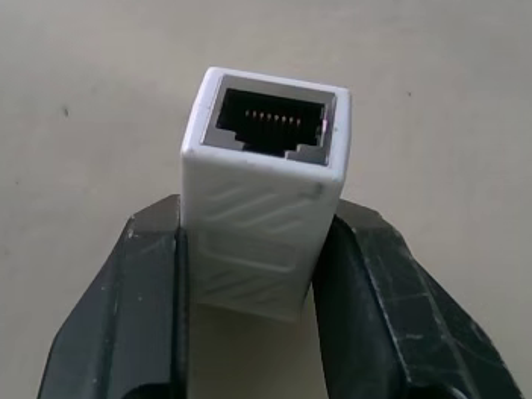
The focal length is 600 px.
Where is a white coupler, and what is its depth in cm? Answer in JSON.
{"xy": [261, 199], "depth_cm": 7.9}
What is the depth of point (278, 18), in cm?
13.0
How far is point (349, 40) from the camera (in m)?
0.129
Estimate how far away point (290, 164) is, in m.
0.076
